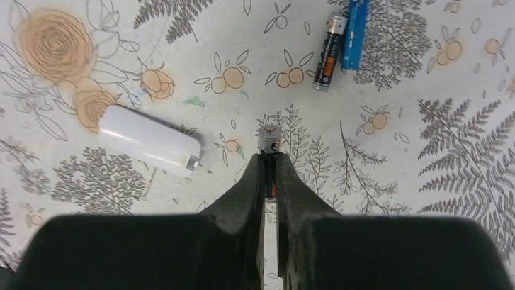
How much is the width of the white curved battery cover?
Answer:
Approx. 2.5 centimeters
Give the depth of the dark battery @ (337, 22) relative to the camera.
Answer:
Approx. 16.5 centimeters
Let me know the depth of the white curved battery cover.
Answer:
Approx. 18.0 centimeters
real length of the white curved battery cover?
Answer:
Approx. 6.3 centimeters
What's the spatial distance between the dark battery @ (337, 22) and the white curved battery cover @ (131, 133)?
Answer:
Approx. 13.4 centimeters
